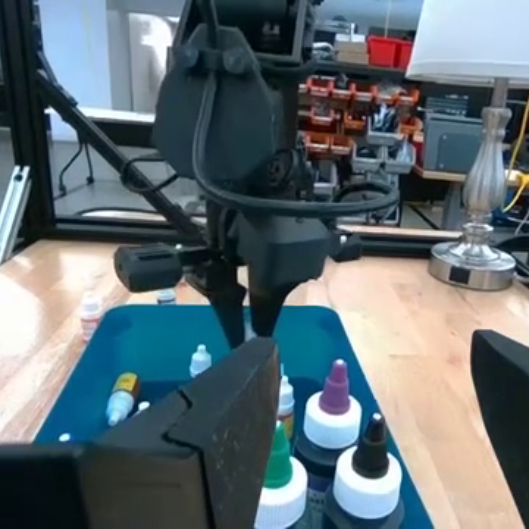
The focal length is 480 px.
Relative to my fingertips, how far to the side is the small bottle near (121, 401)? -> 0.16 m left, approximately.
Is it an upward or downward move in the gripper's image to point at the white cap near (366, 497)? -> It has to go down to point at the white cap near (366, 497).
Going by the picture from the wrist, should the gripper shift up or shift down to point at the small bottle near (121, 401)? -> Nudge it down.
